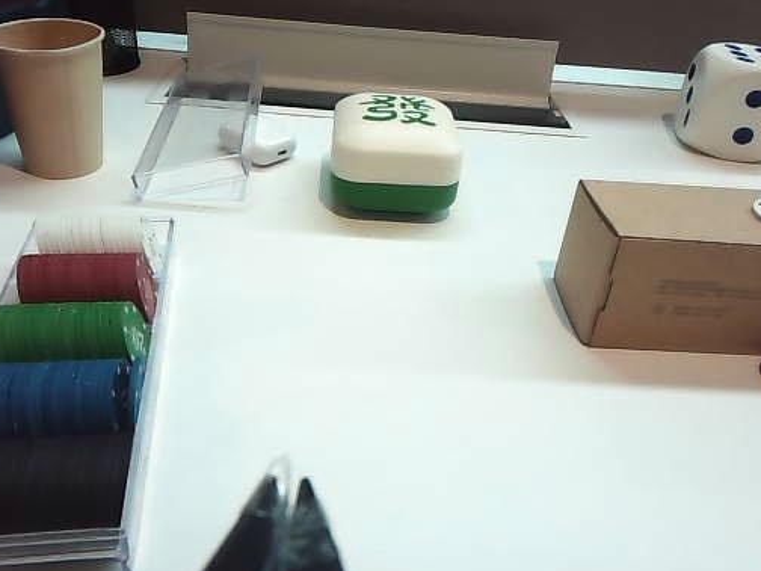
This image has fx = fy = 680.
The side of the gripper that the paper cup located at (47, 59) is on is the left.
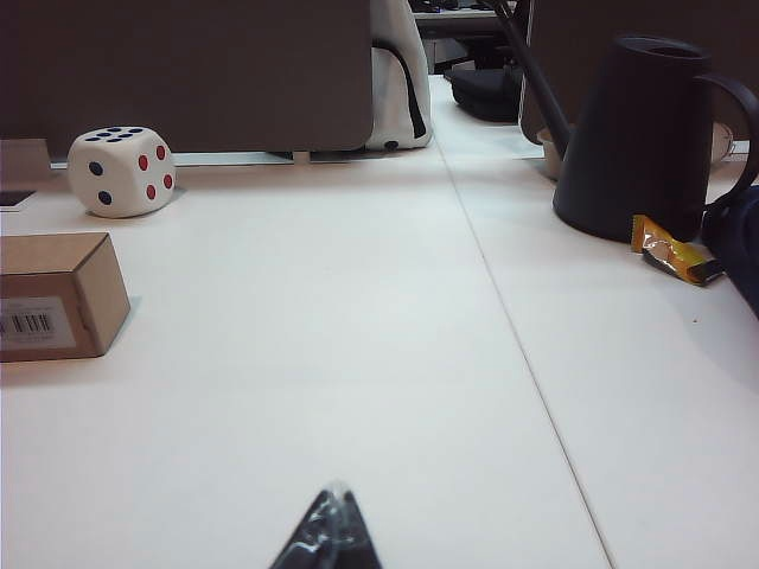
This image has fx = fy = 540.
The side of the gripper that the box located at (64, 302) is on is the left.
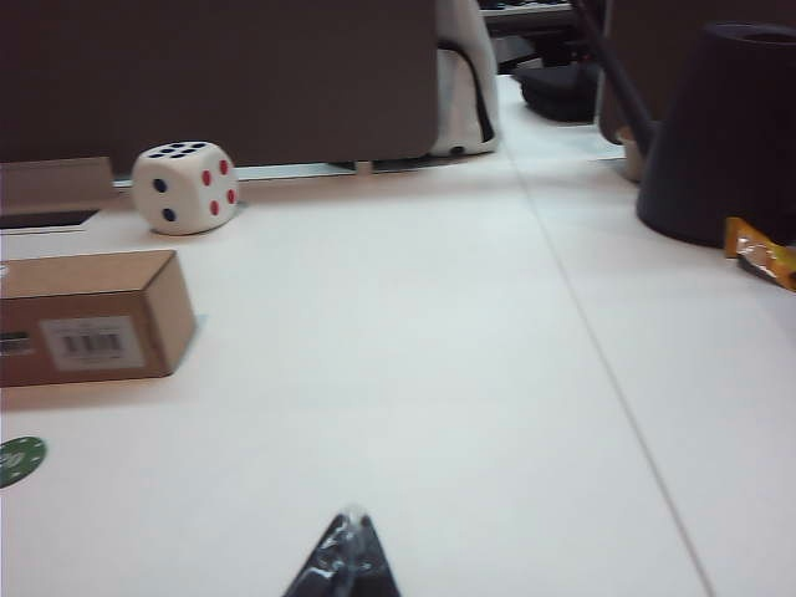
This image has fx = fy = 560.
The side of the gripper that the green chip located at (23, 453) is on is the left.
